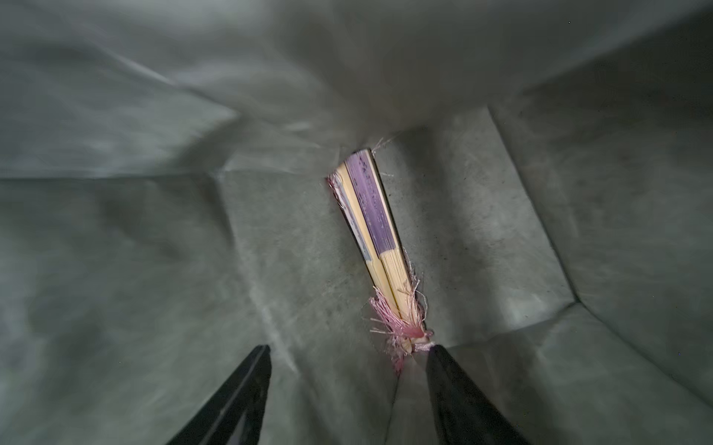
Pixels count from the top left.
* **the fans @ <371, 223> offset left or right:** right 20 mm
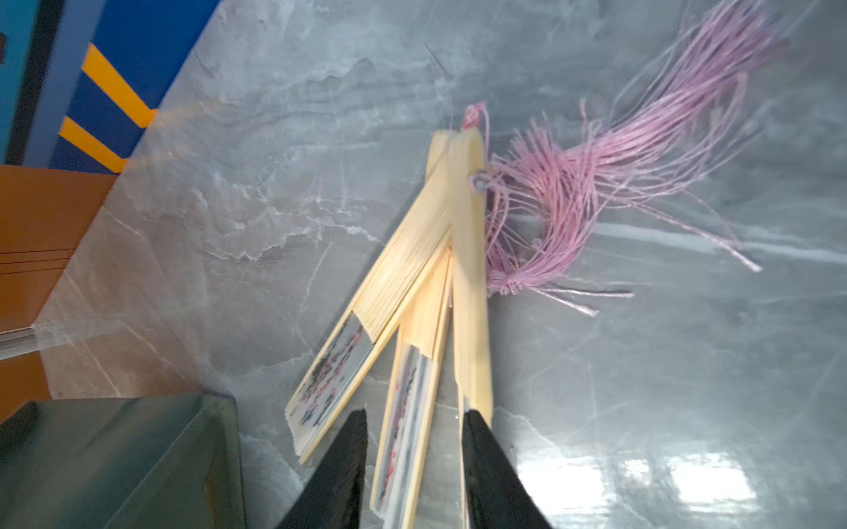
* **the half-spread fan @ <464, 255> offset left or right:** right 21 mm
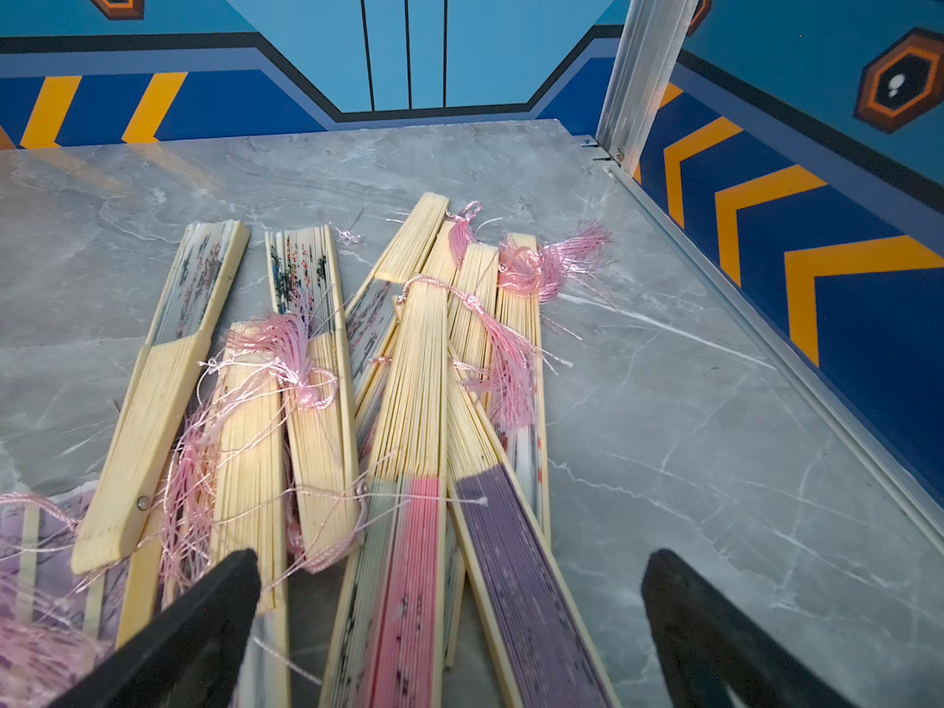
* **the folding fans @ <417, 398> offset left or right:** left 16 mm
